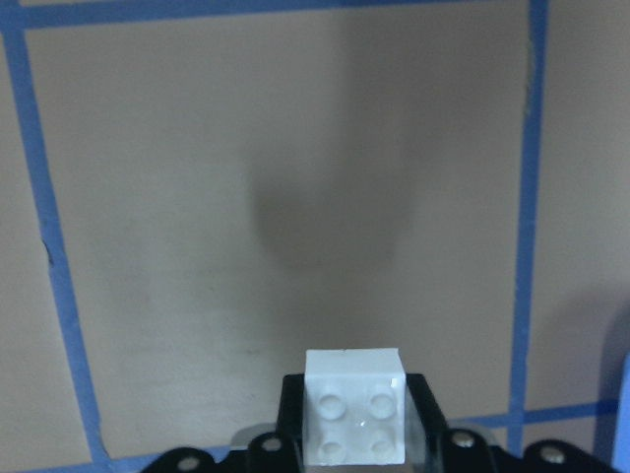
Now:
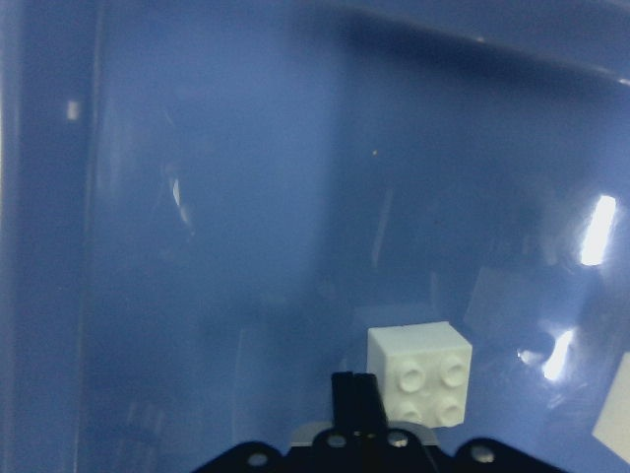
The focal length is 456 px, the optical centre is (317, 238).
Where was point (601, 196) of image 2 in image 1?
out of view
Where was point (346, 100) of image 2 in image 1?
out of view
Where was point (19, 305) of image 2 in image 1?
out of view
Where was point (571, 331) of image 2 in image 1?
out of view
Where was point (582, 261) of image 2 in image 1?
out of view
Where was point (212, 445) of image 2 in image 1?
out of view
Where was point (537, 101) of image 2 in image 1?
out of view
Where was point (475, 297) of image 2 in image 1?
out of view
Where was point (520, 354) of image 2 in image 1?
out of view
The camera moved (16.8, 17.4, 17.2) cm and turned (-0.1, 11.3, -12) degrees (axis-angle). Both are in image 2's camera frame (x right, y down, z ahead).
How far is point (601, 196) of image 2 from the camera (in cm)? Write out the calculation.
Match in image 1: out of view, so can't triangulate
Depth by eye ≈ 18.0 cm
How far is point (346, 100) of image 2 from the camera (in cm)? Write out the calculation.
Match in image 1: out of view, so can't triangulate
Depth by eye ≈ 14.9 cm
